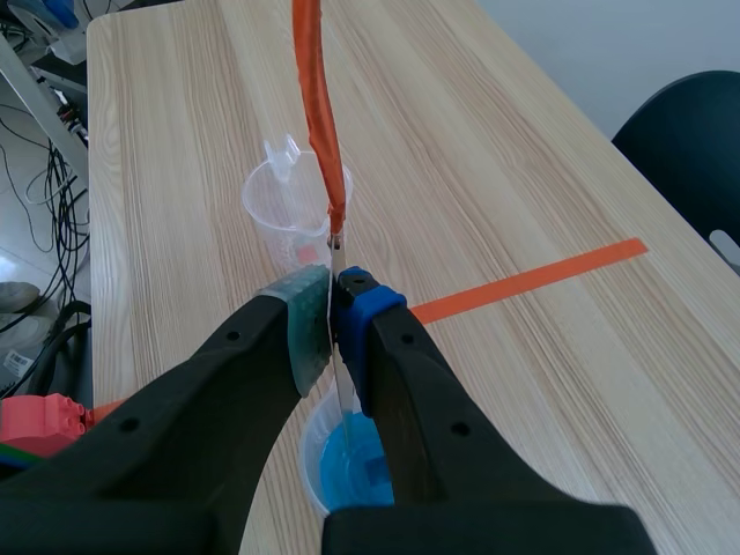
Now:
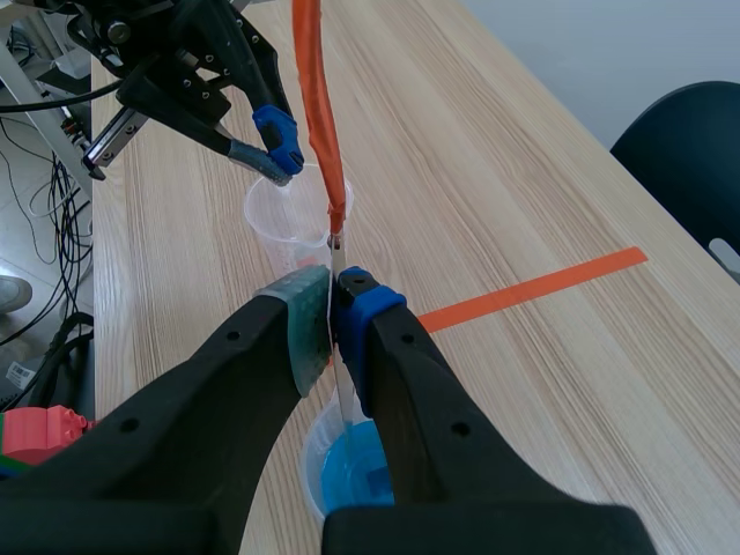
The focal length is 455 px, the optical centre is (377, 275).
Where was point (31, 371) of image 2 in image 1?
[29, 359]
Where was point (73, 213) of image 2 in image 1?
[70, 201]
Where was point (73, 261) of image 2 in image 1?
[70, 250]
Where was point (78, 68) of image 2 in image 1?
[73, 54]
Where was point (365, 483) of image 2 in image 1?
[364, 472]
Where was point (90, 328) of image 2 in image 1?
[88, 317]
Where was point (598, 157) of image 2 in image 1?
[599, 147]
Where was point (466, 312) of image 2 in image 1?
[465, 302]
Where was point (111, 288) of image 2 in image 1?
[108, 276]
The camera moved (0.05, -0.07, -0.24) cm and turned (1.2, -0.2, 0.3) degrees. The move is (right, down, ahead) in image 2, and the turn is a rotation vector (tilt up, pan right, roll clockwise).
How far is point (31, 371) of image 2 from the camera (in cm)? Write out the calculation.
Same point in image 1: (29, 359)
Lens distortion: small
Without the rotation = (29, 359) rotated by (-1.2, 0.2, -0.3) degrees = (31, 370)
Shift in y = 370 - 371 = -1 px, too small to triangulate
Depth ≈ 68.6 cm
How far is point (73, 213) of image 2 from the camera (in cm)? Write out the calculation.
Same point in image 1: (70, 201)
Lens distortion: small
Without the rotation = (70, 201) rotated by (-1.2, 0.2, -0.3) degrees = (73, 213)
Shift in x = 73 - 73 = 0 px, too small to triangulate
Depth ≈ 131.6 cm
